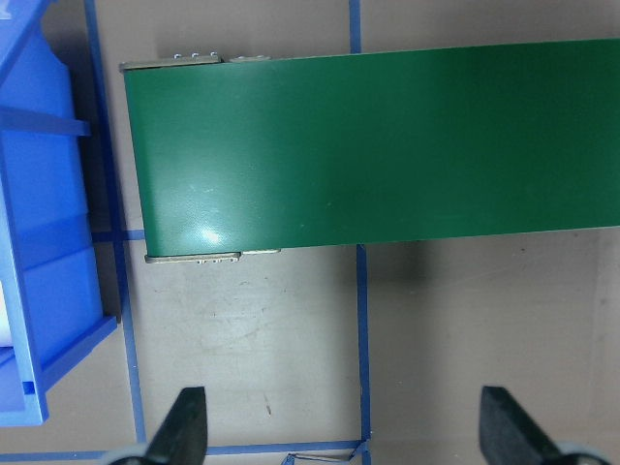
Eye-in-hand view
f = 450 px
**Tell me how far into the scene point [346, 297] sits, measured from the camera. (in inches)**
Its depth is about 17.8 inches.

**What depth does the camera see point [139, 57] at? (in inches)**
Close to 16.3 inches.

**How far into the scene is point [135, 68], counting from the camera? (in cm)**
Point [135, 68] sits about 34.8 centimetres away.

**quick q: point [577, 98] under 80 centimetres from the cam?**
yes

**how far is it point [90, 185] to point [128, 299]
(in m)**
Looks like 0.118 metres.

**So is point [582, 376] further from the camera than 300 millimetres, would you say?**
yes

